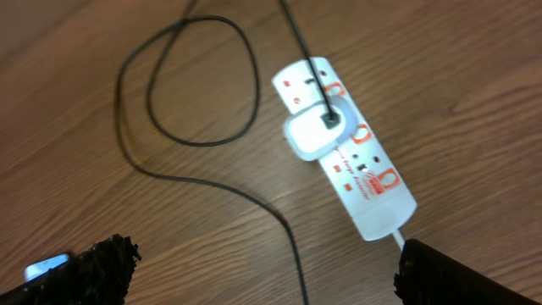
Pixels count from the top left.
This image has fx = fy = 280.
- how far till the fingertips are even with the white oblong power strip @ column 373, row 191
Use a full sentence.
- To be level with the white oblong power strip @ column 373, row 191, the gripper must still advance 6.6 inches.
- I need to center on the white oblong power strip @ column 373, row 191. Shift left or right? Use a full sentence.
- Relative to the gripper, the white oblong power strip @ column 373, row 191 is on the right.
